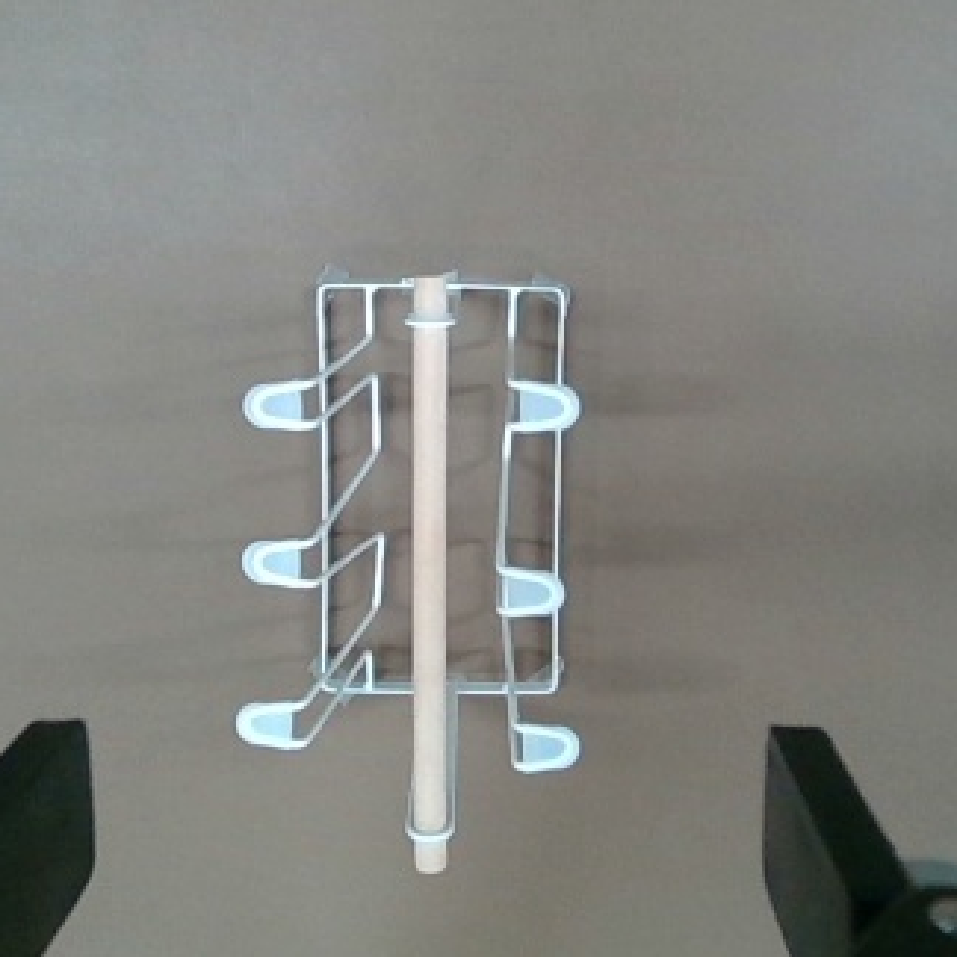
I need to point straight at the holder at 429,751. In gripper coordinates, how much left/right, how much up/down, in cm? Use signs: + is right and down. -1.9, 12.5
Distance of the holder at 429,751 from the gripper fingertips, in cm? 32.1
